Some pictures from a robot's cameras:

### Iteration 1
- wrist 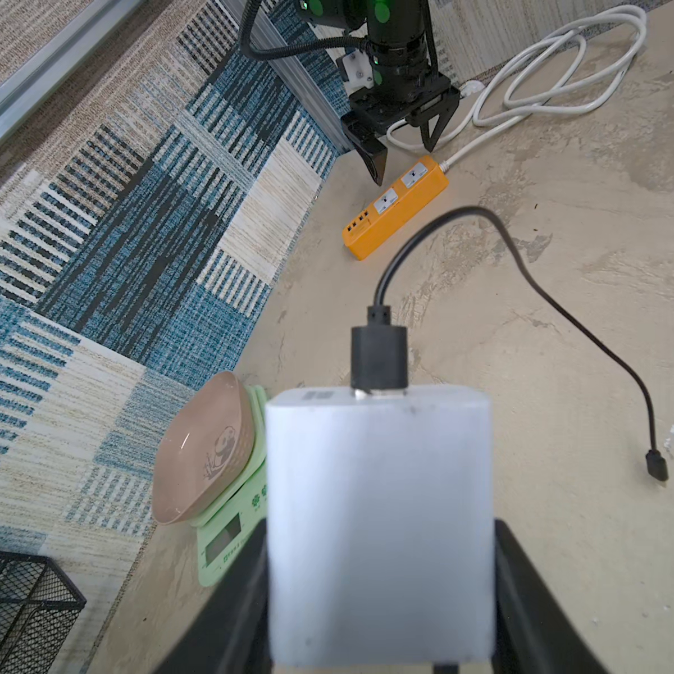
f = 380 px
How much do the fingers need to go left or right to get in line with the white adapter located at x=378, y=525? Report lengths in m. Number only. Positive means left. +0.002

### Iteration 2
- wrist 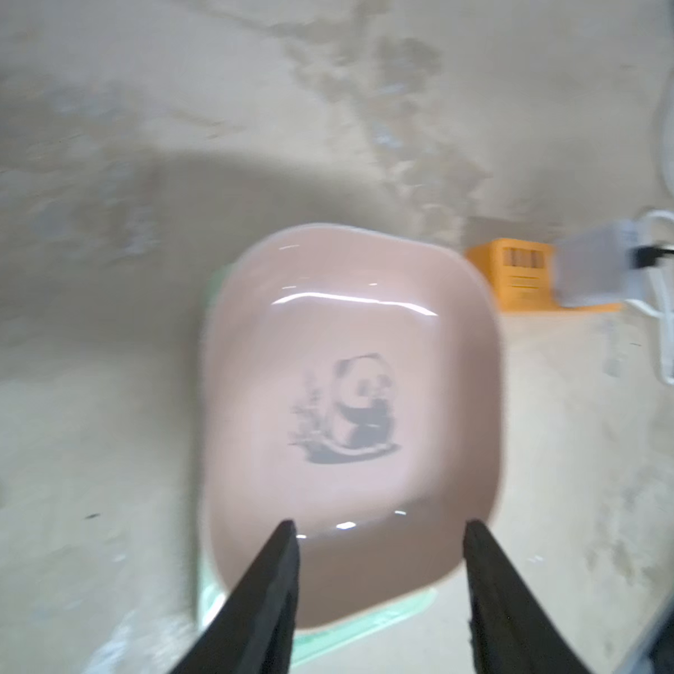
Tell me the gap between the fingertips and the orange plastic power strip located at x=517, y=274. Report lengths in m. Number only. 0.211
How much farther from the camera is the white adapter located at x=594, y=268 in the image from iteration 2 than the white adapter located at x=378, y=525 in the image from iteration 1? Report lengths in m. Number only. 0.192
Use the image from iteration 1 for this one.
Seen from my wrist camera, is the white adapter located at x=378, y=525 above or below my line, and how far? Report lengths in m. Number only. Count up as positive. +0.022
